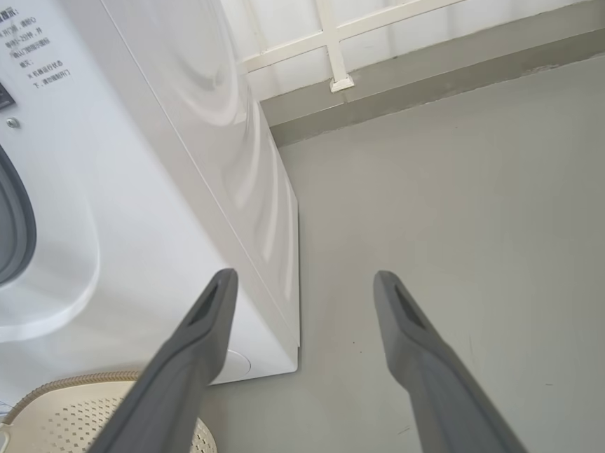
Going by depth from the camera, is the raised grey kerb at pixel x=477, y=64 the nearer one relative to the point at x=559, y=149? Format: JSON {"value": false}
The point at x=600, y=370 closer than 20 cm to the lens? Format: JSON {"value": false}
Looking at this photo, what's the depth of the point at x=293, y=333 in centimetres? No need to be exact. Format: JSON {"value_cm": 49}
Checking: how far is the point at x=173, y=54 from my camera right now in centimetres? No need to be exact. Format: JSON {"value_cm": 32}
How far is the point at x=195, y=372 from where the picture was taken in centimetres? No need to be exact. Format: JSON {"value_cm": 7}
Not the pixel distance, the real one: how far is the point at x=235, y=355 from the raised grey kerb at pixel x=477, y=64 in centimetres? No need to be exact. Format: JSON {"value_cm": 93}
